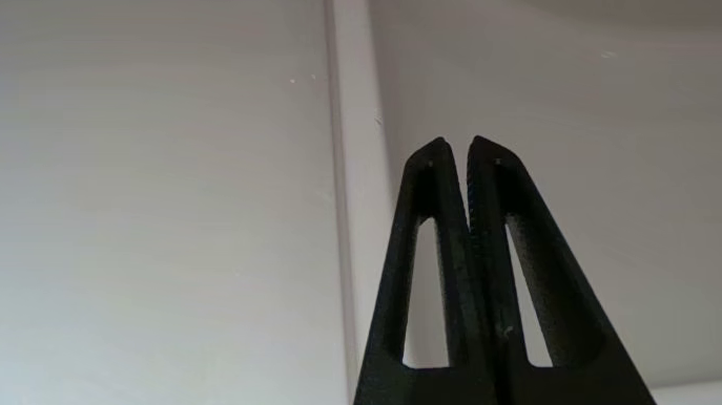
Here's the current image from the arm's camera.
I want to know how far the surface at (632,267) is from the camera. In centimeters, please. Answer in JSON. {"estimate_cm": 32.5}
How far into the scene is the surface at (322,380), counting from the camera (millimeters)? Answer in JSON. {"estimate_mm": 274}
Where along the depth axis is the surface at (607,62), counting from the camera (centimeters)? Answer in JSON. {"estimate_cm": 42.4}
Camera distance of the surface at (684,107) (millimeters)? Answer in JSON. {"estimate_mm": 398}
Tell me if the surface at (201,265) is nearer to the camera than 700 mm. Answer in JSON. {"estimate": true}
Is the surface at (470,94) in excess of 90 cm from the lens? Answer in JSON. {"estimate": false}
